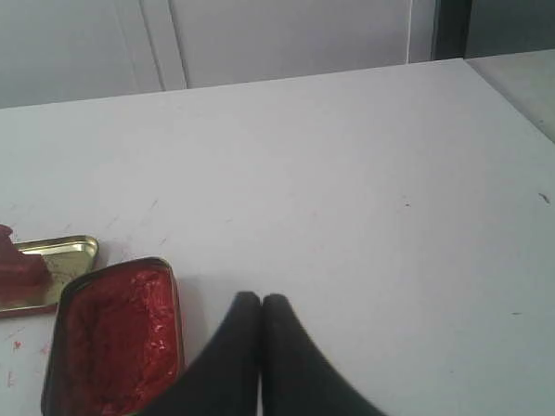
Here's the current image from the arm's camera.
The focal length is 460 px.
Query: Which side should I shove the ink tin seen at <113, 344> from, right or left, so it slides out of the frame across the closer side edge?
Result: Right.
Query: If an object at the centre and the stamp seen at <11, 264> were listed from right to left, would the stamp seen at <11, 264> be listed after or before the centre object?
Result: After.
